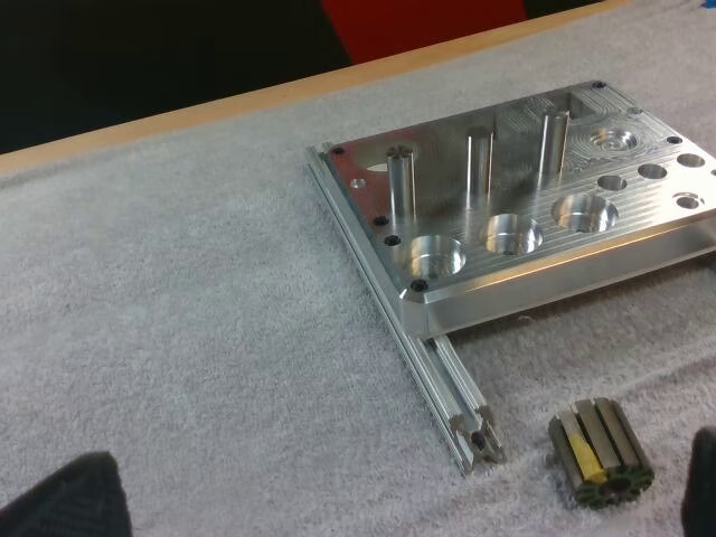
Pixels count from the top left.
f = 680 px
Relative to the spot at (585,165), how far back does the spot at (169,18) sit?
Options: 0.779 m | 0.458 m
0.458 m
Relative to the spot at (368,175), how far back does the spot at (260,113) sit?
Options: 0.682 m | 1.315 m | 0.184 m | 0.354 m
0.184 m
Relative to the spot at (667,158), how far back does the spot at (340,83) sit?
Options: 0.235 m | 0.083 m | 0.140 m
0.235 m
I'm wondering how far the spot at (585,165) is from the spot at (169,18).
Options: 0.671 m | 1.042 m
0.671 m
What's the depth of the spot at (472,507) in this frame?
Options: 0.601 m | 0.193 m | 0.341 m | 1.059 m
0.341 m
